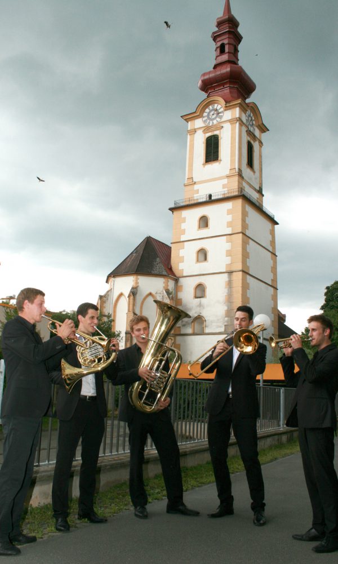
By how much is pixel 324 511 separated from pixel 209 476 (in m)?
3.23

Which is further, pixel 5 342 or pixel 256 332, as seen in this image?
pixel 256 332

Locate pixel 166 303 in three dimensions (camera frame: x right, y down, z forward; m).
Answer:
(-0.03, 0.23, 5.20)

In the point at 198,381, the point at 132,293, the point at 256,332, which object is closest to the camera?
the point at 256,332

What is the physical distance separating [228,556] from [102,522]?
56.1 inches

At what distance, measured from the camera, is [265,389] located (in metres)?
12.3

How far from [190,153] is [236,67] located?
31.0 ft

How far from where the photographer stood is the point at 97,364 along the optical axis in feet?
15.6

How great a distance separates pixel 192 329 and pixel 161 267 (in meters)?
5.66

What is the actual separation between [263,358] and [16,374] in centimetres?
248

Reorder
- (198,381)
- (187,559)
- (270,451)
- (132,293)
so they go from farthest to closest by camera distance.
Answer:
(132,293)
(270,451)
(198,381)
(187,559)

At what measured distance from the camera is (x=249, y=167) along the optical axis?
42.3 m

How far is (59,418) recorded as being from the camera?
15.7ft

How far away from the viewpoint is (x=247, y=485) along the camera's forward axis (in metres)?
6.78

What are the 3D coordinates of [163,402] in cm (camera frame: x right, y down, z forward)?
(-6, 125, 521)

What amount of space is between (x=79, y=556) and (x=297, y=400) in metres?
2.28

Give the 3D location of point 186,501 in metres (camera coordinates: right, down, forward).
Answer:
(0.20, 2.52, 5.78)

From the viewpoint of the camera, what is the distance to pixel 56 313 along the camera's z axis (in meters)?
32.1

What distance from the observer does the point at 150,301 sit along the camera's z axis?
39.1 meters

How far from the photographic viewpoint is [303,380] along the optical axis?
468 cm

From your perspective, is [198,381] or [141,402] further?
[198,381]

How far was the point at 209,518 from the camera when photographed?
501 cm

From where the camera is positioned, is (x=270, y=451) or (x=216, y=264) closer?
(x=270, y=451)
